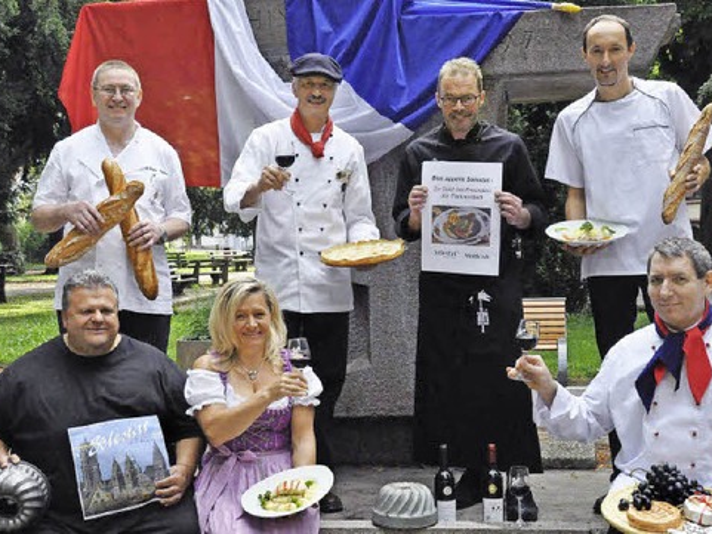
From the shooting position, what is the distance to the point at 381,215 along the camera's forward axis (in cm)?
583

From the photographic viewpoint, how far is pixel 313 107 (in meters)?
4.73

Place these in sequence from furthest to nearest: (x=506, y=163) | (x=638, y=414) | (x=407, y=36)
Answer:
(x=407, y=36)
(x=506, y=163)
(x=638, y=414)

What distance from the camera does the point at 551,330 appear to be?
884 centimetres

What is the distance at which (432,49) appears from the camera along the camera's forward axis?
5.56 meters

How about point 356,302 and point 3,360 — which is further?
point 3,360

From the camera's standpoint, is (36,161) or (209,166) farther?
(36,161)

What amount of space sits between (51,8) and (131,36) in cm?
1384

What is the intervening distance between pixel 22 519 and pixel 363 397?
2.64 metres

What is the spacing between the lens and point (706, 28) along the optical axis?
2028 cm

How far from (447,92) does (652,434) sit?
1.77m

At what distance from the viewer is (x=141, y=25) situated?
595 centimetres

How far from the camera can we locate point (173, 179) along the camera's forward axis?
481 centimetres

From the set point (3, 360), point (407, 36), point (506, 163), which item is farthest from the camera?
point (3, 360)

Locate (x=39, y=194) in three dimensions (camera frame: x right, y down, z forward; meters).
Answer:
(-1.60, -0.37, 4.72)

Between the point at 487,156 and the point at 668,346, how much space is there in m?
1.40

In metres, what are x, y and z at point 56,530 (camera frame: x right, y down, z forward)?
(-1.20, 1.06, 3.75)

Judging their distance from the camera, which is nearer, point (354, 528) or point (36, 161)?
point (354, 528)

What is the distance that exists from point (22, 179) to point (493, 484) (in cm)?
2393

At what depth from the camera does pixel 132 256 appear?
4516 millimetres

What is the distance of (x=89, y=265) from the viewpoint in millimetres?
4610

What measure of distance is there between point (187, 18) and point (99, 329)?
2777mm

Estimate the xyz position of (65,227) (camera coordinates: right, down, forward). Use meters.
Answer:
(-1.48, -0.20, 4.76)
